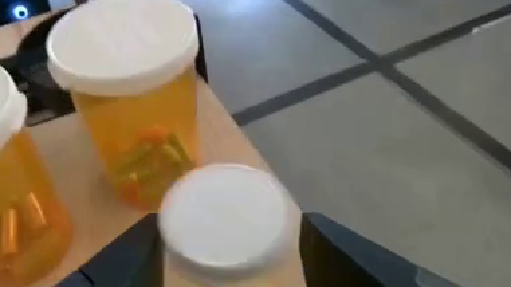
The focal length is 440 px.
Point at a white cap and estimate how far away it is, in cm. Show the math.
Pixel: (121, 44)
Edges: (47, 49), (197, 40)
Size in the image = √((197 - 47)² + (49 - 40)²) = 150 px
Actual size ≈ 4.7 cm
Distance from the camera = focal length × actual size / size in the image = 440 × 4.7 / 150 = 13.8 cm
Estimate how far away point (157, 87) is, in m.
0.13
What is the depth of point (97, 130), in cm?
14.4
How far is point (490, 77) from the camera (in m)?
1.68
